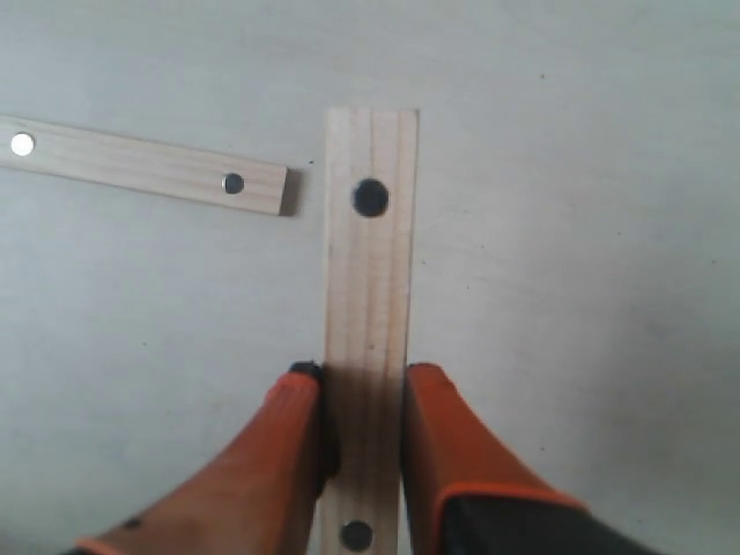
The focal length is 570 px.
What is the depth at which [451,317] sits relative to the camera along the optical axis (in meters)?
0.203

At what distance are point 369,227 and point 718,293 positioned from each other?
0.163m

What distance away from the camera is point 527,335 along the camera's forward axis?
0.666 ft

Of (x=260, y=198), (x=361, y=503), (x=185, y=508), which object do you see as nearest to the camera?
(x=185, y=508)

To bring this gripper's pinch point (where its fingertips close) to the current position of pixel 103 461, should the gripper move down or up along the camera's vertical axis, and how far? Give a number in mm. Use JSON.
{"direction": "down", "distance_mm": 43}

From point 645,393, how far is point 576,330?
3.3cm

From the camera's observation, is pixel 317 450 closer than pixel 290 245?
Yes

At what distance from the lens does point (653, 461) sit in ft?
0.665

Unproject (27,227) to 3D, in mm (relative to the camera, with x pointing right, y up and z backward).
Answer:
(-122, 10, -206)

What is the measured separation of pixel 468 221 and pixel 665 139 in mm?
73

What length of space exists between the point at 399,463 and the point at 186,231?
0.486 feet

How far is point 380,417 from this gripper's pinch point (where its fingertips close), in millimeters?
24

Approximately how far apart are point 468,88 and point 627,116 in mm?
56

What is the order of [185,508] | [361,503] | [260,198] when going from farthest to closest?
[260,198] → [361,503] → [185,508]

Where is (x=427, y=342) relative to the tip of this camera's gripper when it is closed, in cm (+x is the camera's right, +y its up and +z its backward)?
(2.2, 0.0, -8.4)

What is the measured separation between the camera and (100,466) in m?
0.208

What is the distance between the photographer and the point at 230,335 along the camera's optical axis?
206 millimetres

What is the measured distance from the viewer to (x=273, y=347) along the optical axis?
0.674 ft

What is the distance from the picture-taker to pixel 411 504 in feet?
0.226

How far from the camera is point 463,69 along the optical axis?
0.661 feet

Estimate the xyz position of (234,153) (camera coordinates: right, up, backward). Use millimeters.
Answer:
(-48, 36, -204)

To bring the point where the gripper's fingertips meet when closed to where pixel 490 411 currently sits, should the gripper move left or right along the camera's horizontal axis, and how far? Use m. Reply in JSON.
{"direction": "right", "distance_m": 0.044}

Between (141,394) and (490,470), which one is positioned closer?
(490,470)

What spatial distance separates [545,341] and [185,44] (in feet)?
0.542

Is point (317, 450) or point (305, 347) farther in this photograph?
point (305, 347)

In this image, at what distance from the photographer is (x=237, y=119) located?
0.204m

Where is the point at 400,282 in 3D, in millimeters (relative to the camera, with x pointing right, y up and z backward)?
(6, -5, -97)
